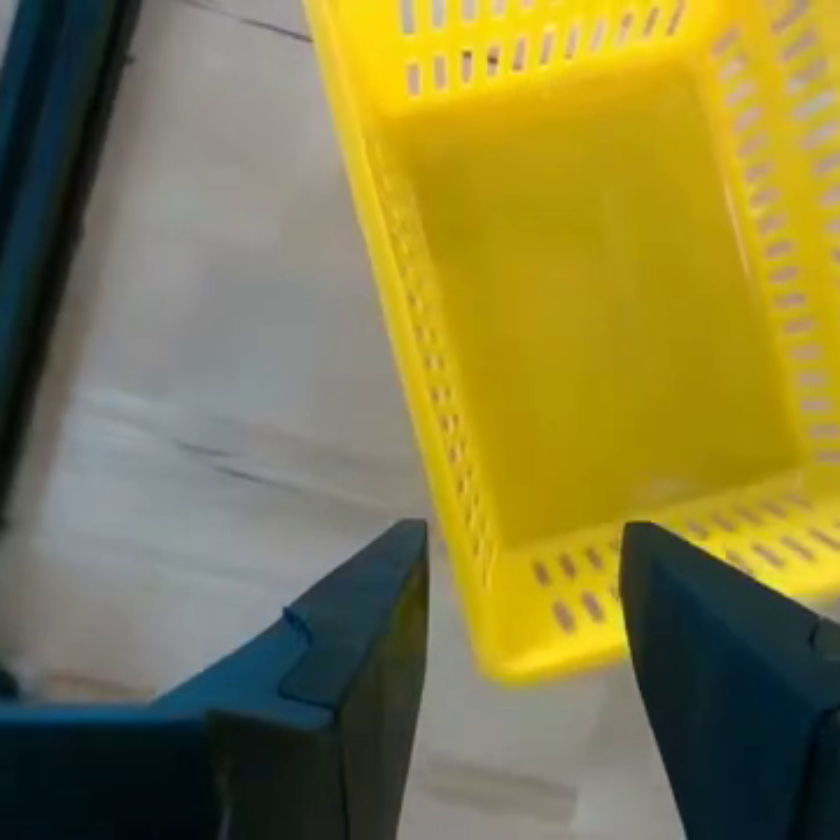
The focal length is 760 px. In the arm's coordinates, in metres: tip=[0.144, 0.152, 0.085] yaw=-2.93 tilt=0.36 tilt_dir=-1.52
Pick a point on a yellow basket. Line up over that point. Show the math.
Yellow basket: at (640, 316)
Where the gripper would land: (489, 500)
Gap right in the image ≈ 0.042 m
Gap up in the image ≈ 0.050 m
Image right, in the arm's axes = (cos(yaw), sin(yaw)) = (cos(-2.93), sin(-2.93)) = (-0.978, -0.210)
Image up, in the arm's axes = (-sin(yaw), cos(yaw)) = (0.210, -0.978)
Move = gap right × image right + gap up × image up = 0.042 × (-0.978, -0.210) + 0.050 × (0.210, -0.978) = (-0.031, -0.058) m
New position = tip + move = (0.144, 0.152) + (-0.031, -0.058) = (0.113, 0.094) m
Length of the move = √((-0.031)² + (-0.058)²) = 0.066 m
Lined up before the move (within 0.02 m)? 0.066 ≥ 0.02, so no
